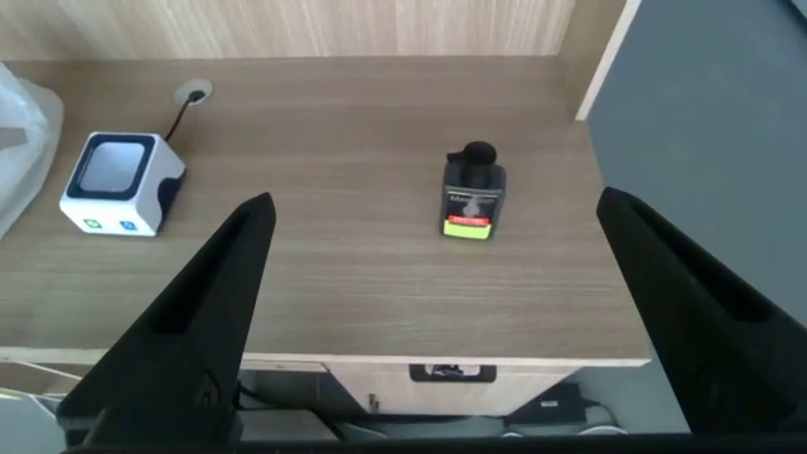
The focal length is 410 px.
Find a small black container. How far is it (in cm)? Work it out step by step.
Pixel: (473, 194)
Edges: (443, 187), (505, 193)
Span in pixels = sqrt((505 - 443)^2 + (193 - 187)^2) = 62 px
Physical span ≈ 5.9 cm
Depth = focal length * physical span / span in pixels = 410 * 5.9 / 62 = 39.0 cm
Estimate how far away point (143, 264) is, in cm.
48.0
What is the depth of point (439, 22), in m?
0.609
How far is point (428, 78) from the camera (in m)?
0.632
